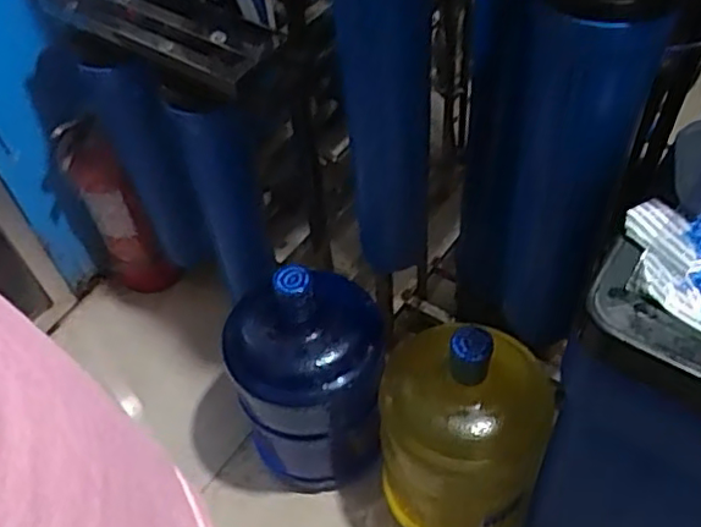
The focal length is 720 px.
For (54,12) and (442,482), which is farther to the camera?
(54,12)

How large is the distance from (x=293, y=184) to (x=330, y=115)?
0.17 meters

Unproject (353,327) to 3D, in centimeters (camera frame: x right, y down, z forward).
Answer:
(0.6, 11.5, 130.1)

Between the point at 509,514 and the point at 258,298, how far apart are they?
1.753 feet

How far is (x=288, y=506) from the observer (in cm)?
134.2

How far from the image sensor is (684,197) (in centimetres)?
64.7

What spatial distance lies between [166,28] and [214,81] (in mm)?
136

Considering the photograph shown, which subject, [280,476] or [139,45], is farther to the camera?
[280,476]

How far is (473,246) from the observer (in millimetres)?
1555

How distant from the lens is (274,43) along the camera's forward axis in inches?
40.70

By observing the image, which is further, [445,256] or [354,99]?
[445,256]

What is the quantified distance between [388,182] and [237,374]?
20.92 inches

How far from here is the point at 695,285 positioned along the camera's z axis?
1.995 ft

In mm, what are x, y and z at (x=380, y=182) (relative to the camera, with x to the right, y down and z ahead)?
(61, -163, 1462)

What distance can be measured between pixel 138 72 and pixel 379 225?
636 millimetres

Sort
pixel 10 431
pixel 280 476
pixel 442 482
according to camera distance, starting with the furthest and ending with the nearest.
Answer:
pixel 280 476 > pixel 442 482 > pixel 10 431

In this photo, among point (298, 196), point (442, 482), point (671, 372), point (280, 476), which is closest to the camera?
point (671, 372)

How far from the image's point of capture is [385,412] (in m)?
1.14

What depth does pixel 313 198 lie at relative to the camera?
5.264 feet

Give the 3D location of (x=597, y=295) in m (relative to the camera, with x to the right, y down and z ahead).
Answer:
(0.215, 0.028, 0.622)

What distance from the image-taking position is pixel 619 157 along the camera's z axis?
1148 mm

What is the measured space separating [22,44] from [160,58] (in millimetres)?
342

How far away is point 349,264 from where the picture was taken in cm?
158.9
